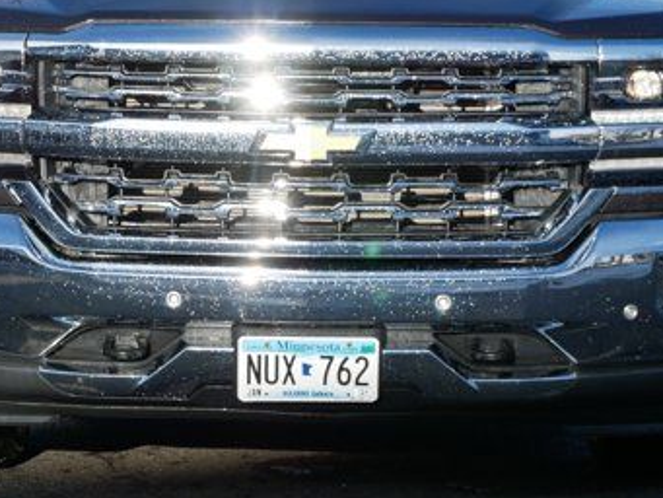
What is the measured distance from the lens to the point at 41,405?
5745 mm

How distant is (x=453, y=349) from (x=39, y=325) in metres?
0.96

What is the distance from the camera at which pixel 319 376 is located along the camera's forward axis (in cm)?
558

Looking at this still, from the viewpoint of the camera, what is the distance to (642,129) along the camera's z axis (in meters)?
5.69

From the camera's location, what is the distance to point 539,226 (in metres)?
5.66

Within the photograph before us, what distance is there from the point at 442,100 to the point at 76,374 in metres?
1.06

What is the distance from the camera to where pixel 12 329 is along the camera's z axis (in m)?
5.65

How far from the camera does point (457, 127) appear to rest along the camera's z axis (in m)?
5.60

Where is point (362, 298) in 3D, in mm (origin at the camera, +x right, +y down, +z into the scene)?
(71, 113, 5529)

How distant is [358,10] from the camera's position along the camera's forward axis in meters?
5.68

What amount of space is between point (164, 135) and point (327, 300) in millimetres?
534

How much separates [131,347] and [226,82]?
2.12ft

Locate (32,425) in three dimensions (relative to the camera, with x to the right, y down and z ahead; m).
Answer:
(-0.72, 0.42, 5.84)

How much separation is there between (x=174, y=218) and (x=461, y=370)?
29.5 inches

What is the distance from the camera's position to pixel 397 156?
18.3 ft

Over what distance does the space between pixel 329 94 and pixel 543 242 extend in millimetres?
601

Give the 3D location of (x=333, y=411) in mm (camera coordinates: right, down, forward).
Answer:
(4, 375, 5623)

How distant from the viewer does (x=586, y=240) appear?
5650 millimetres
